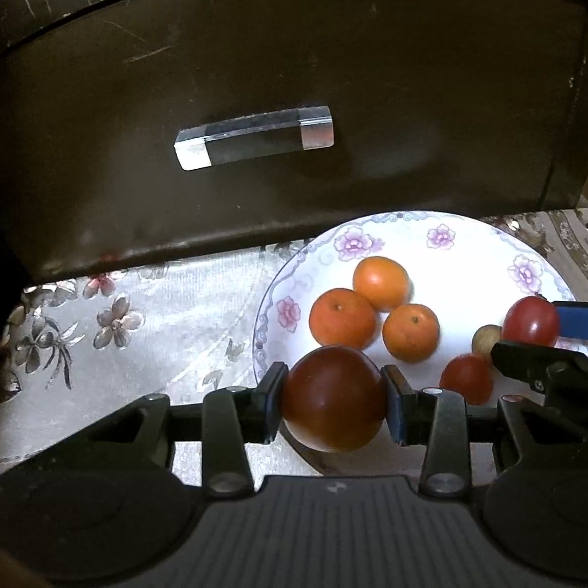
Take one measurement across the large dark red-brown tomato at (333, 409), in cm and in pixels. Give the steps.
Actual size ≈ 3.8 cm
Opposite edges: (333, 345), (333, 451)
Size in pixels = 451 - 345 = 106 px
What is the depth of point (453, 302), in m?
0.22
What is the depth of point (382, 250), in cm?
23.9
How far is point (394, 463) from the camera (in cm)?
16.1
